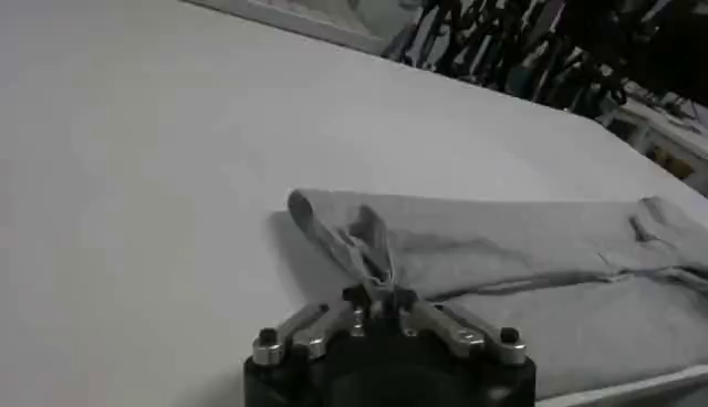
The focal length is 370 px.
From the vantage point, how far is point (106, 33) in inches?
16.22

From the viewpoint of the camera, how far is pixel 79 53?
365mm

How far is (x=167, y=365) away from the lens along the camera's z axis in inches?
7.15

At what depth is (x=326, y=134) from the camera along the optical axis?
410 millimetres

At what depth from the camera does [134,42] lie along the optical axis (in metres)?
0.417

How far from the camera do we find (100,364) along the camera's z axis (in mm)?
173
